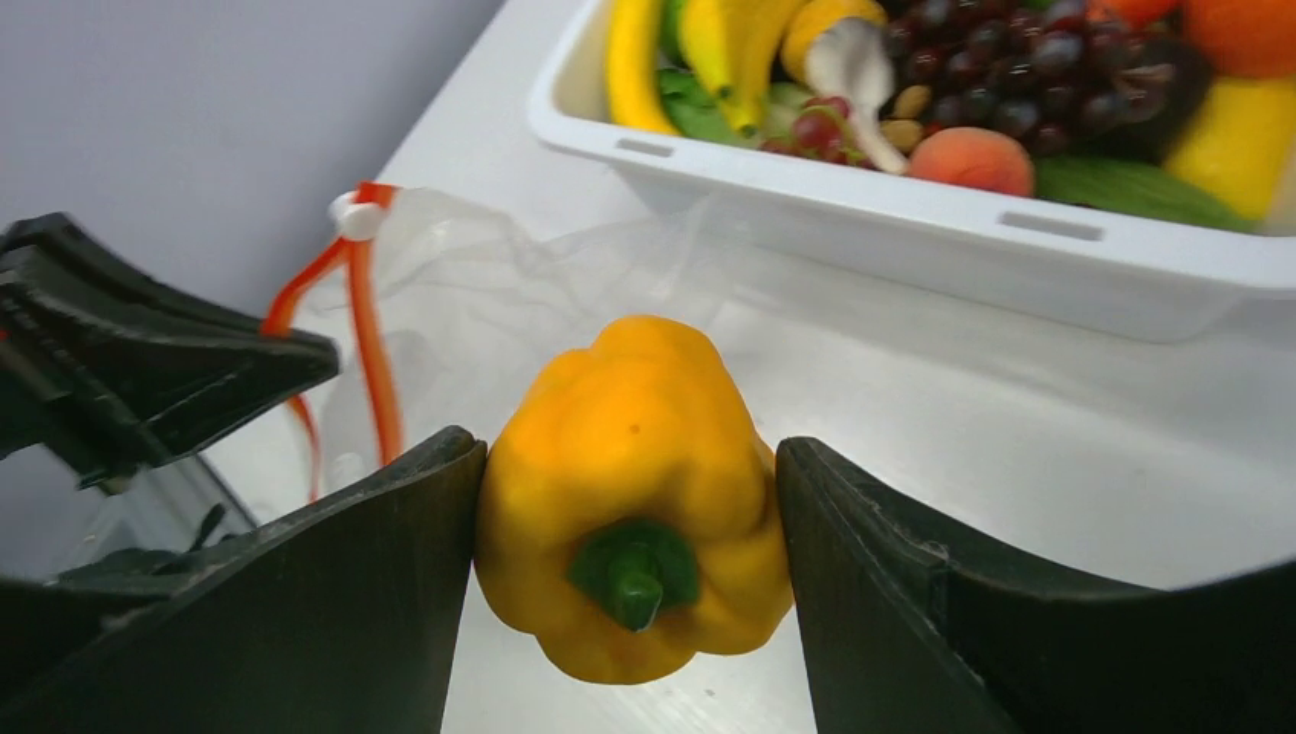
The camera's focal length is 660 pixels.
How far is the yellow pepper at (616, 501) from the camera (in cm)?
13.3
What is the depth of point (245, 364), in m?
0.289
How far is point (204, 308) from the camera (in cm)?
29.1
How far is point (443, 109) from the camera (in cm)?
69.7
